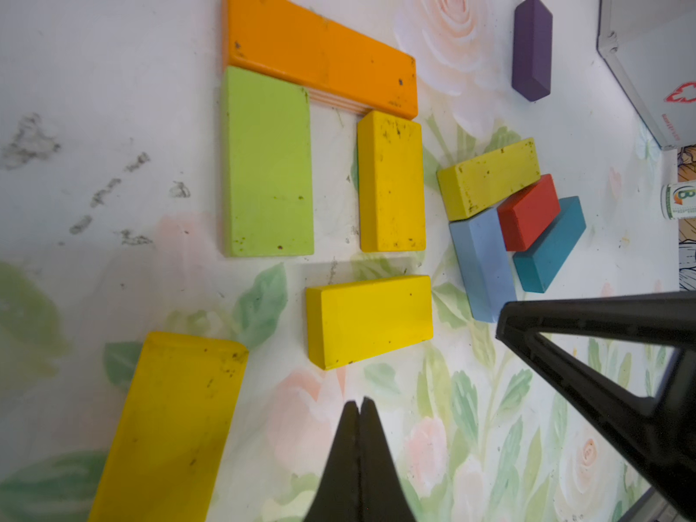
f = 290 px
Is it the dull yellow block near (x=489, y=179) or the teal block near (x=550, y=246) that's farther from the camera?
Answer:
The teal block.
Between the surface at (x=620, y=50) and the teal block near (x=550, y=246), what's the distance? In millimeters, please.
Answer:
251 mm.
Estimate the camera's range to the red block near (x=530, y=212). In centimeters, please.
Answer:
19.3 cm.
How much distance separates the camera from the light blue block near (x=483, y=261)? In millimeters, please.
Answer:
164 mm.
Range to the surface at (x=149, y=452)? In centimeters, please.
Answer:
8.8 cm.
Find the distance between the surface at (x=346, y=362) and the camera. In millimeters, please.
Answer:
119 mm.
